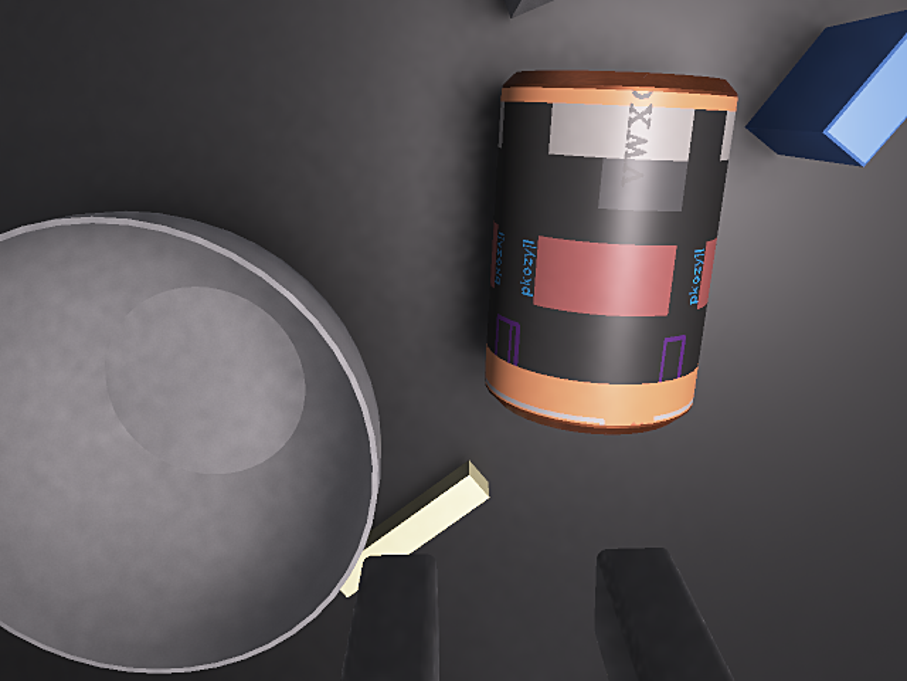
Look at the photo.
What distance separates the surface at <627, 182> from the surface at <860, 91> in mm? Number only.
73
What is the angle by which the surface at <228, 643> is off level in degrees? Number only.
88
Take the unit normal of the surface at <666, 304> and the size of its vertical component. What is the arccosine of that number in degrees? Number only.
24
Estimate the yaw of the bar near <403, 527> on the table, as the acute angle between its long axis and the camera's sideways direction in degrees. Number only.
39
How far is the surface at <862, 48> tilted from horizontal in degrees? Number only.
90
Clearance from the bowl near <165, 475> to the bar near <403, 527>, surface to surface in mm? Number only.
32
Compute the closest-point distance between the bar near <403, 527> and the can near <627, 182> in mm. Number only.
47
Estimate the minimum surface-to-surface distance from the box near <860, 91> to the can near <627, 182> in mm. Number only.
19
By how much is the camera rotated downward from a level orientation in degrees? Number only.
73
